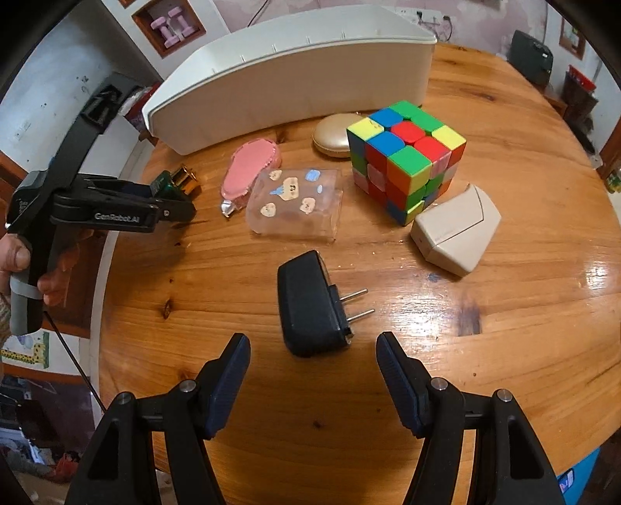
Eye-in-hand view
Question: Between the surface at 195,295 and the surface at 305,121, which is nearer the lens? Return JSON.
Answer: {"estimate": "surface at 195,295"}

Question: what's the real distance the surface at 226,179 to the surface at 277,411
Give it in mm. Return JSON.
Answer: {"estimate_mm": 183}

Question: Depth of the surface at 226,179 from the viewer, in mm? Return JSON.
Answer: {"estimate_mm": 184}

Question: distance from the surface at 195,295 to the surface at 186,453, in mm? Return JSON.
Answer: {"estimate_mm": 147}

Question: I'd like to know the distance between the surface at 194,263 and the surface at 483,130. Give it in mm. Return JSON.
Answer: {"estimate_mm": 301}

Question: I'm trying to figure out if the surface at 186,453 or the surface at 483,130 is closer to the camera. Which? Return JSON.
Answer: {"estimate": "surface at 186,453"}

